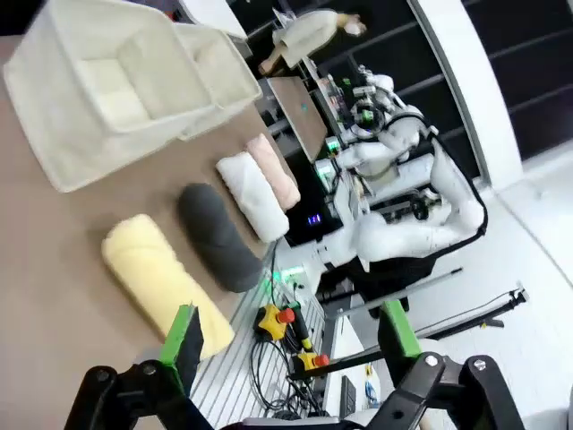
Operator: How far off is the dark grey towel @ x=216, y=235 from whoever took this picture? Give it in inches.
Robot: about 20.8 inches
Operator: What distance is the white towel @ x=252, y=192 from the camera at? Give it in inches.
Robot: about 27.6 inches
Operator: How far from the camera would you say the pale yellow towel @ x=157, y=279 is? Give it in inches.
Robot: about 14.7 inches
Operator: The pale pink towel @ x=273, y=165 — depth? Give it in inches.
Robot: about 34.1 inches
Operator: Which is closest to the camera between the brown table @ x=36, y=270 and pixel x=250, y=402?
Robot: the brown table @ x=36, y=270
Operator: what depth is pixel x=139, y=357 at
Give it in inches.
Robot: about 14.1 inches
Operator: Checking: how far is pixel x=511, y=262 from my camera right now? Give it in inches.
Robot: about 106.8 inches
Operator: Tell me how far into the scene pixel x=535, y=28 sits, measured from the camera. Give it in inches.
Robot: about 109.5 inches
